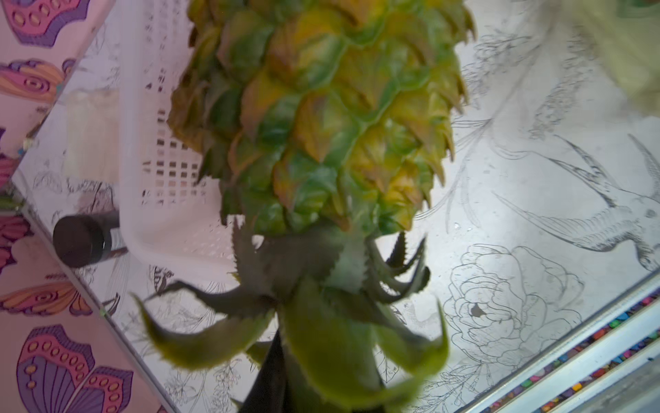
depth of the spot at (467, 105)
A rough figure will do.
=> 0.26 m.
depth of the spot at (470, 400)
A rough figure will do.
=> 0.28 m.
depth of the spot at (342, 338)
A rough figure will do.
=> 0.07 m.
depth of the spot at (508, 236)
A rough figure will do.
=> 0.26 m.
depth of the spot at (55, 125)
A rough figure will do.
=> 0.38 m.
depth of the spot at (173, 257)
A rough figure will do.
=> 0.24 m.
